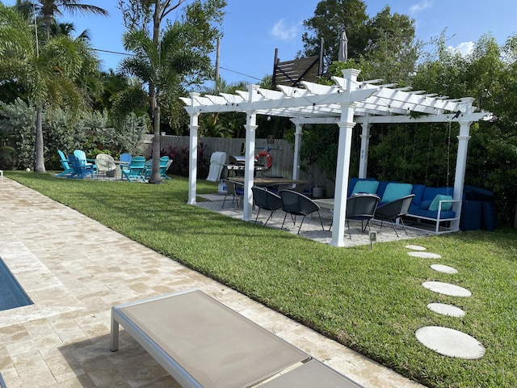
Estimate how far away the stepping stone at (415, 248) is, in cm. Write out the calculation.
Edges: (405, 246), (426, 249)
Physical size ≈ 36.5 cm
Size in pixels = sqrt((426 - 405)^2 + (249 - 246)^2) = 21 px
Focal length ≈ 400 px
Distance = focal length * physical size / size in pixels = 400 * 36.5 / 21 = 695.2 cm
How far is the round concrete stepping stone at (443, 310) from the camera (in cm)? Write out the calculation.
Edges: (427, 306), (465, 313)
Physical size ≈ 39.3 cm
Size in pixels = sqrt((465 - 427)^2 + (313 - 306)^2) = 39 px
Distance = focal length * physical size / size in pixels = 400 * 39.3 / 39 = 403.1 cm
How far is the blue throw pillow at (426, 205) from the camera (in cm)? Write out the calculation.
Edges: (420, 203), (431, 203)
Physical size ≈ 24.2 cm
Size in pixels = 431 - 420 = 11 px
Distance = focal length * physical size / size in pixels = 400 * 24.2 / 11 = 880.0 cm
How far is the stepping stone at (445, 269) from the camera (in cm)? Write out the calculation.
Edges: (429, 265), (458, 272)
Physical size ≈ 39.7 cm
Size in pixels = sqrt((458 - 429)^2 + (272 - 265)^2) = 30 px
Distance = focal length * physical size / size in pixels = 400 * 39.7 / 30 = 529.3 cm
